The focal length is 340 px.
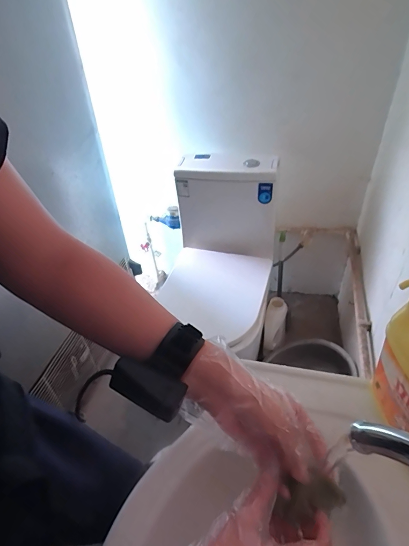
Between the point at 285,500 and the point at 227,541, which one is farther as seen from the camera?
the point at 285,500

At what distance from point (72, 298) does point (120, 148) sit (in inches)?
53.80

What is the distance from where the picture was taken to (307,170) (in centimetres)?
159.7

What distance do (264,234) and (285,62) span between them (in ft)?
1.810

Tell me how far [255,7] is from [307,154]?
0.679 metres

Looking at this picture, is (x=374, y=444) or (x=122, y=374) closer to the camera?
(x=374, y=444)

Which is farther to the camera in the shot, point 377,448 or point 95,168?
point 95,168

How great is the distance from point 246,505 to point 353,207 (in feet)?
4.538

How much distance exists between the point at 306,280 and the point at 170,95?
1041mm

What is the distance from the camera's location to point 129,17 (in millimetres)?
1207

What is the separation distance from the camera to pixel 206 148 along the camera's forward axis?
1396 mm

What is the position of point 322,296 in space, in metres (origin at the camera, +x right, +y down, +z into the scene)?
(0.586, 0.116, 1.704)

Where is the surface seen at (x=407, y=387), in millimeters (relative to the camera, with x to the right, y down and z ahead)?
(214, 121, 363)

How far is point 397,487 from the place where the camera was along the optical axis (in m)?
0.413

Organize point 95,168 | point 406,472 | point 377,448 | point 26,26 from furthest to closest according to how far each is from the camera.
point 95,168 → point 26,26 → point 406,472 → point 377,448

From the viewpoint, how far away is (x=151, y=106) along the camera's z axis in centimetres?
140.6

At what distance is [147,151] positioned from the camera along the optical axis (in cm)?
152.3

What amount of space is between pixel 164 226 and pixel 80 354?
0.680 meters

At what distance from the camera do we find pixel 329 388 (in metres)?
0.517

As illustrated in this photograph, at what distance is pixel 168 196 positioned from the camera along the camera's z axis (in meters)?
1.573

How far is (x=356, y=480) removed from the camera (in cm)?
42.8

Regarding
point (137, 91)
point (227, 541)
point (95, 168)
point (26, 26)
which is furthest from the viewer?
point (137, 91)

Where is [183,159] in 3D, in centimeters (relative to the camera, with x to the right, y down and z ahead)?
(-8.0, -42.8, 130.4)
